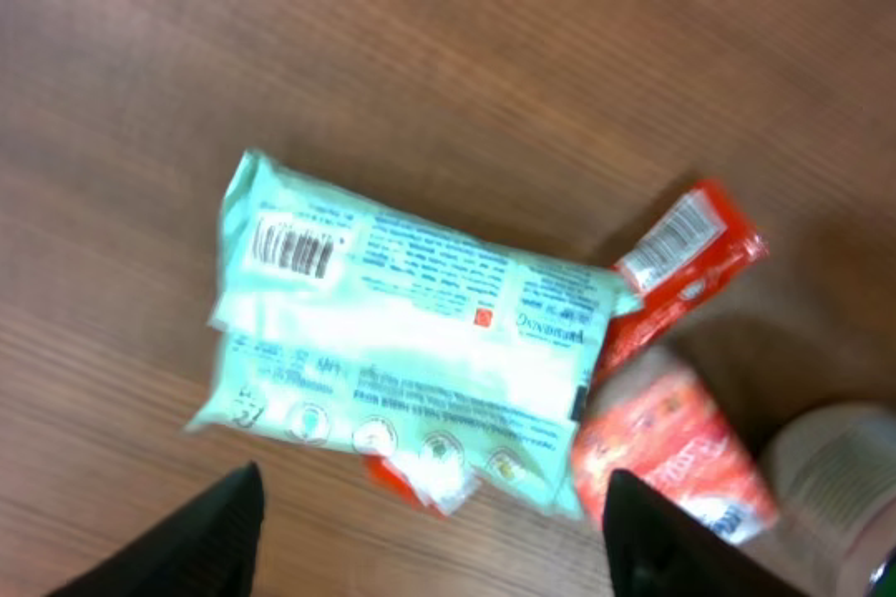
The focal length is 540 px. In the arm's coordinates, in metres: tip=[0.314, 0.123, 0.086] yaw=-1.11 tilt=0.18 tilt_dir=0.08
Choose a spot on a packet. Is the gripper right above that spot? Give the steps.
Packet: at (404, 332)
Going straight down, the gripper lands at: (419, 362)
Offset right in the picture ~ -0.004 m
Offset up in the picture ~ 0.009 m
Picture right, in the arm's axes = (cos(yaw), sin(yaw)) = (cos(-1.11), sin(-1.11)) = (0.445, -0.896)
Picture up, in the arm's axes = (-sin(yaw), cos(yaw)) = (0.896, 0.445)
Move = offset right * picture right + offset up * picture up = -0.004 * (0.445, -0.896) + 0.009 * (0.896, 0.445) = (0.006, 0.008) m
Goal = tip + move = (0.314, 0.123) + (0.006, 0.008) = (0.320, 0.131) m
Distance to move = sqrt(0.006**2 + 0.008**2) = 0.010 m
Lined up (within 0.02 m)? 0.010 < 0.02, so yes
